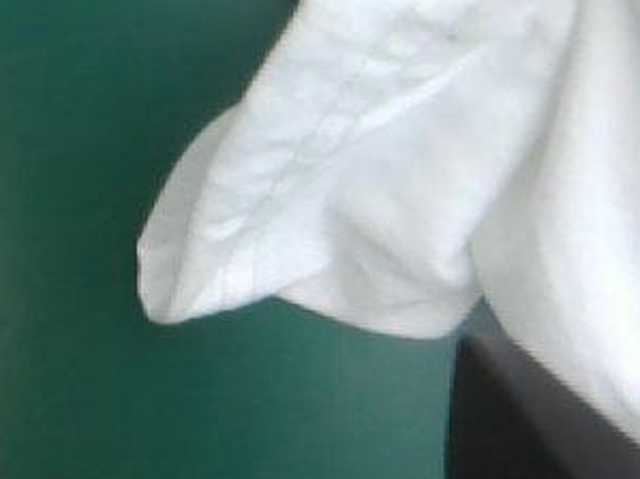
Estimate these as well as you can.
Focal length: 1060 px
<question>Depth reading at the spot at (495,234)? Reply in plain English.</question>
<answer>Around 20.8 cm.</answer>
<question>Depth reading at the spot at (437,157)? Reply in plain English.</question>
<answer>Around 20.0 cm.</answer>
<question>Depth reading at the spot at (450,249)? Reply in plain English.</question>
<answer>Around 20.7 cm.</answer>
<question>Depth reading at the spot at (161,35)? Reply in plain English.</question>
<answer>Around 20.4 cm.</answer>
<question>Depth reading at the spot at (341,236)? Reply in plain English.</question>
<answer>Around 20.7 cm.</answer>
